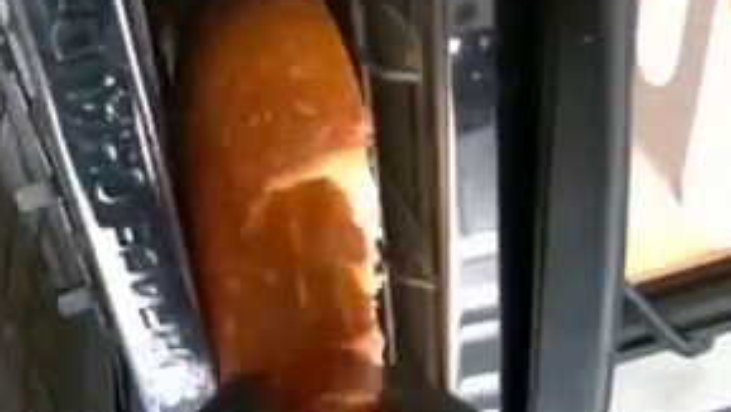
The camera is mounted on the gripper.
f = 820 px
depth of the bagel at x=284, y=203	10.5 centimetres
depth of the spot at x=585, y=115	10.0 centimetres
depth of the spot at x=254, y=21	11.3 centimetres
depth of the spot at x=542, y=395	12.0 centimetres
depth of the spot at x=527, y=92	9.8 centimetres
depth of the spot at x=560, y=31	9.4 centimetres
distance camera to the spot at x=524, y=36	9.5 centimetres
the spot at x=193, y=390 camera depth	11.1 centimetres
